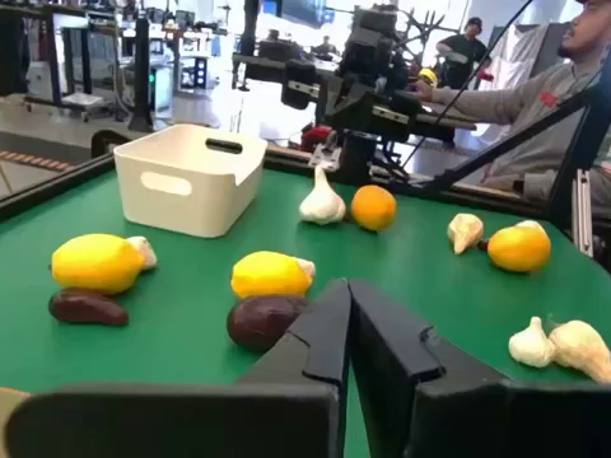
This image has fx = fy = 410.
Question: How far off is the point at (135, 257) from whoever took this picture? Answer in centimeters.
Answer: ~36.5 centimeters

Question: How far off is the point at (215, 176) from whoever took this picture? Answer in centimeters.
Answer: ~45.4 centimeters

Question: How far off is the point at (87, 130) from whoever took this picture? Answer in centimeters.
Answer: ~425.9 centimeters

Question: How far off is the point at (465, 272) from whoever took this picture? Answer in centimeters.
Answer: ~51.0 centimeters

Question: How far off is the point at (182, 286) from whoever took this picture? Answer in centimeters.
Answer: ~39.7 centimeters

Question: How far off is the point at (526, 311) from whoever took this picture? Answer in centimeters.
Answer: ~44.8 centimeters

